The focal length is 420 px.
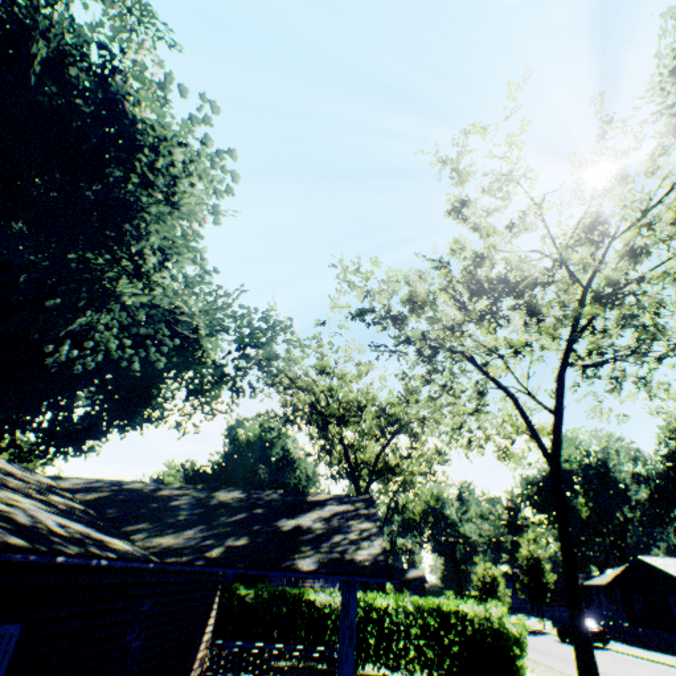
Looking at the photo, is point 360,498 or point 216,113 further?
point 216,113

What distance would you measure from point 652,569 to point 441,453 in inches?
859

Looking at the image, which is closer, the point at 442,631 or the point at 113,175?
the point at 113,175

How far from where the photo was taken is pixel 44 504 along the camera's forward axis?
7.96m

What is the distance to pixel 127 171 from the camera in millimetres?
15934

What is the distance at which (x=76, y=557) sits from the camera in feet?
18.2

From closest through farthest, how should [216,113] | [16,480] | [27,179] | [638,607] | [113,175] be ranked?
[16,480], [27,179], [113,175], [216,113], [638,607]

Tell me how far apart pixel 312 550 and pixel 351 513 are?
3043 millimetres

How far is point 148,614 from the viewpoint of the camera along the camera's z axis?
35.0 ft

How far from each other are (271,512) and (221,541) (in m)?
2.46

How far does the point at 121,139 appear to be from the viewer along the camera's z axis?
51.1 feet

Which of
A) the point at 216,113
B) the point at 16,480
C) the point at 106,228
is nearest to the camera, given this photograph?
the point at 16,480

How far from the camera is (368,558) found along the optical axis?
8.55 m

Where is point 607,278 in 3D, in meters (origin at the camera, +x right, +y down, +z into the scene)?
(13.51, -2.98, 20.69)

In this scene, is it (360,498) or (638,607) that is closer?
(360,498)

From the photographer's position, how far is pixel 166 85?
2111 cm

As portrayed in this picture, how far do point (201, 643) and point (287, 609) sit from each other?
17.1 feet

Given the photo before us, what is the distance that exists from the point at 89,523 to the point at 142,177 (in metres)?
12.6

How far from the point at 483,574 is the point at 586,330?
60.4 feet

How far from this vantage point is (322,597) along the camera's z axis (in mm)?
19195

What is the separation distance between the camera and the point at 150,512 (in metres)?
10.8

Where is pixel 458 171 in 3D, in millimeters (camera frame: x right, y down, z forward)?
(5580, -7689, 19264)

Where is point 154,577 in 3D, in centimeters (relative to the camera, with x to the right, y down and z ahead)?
(-460, 602, 1087)
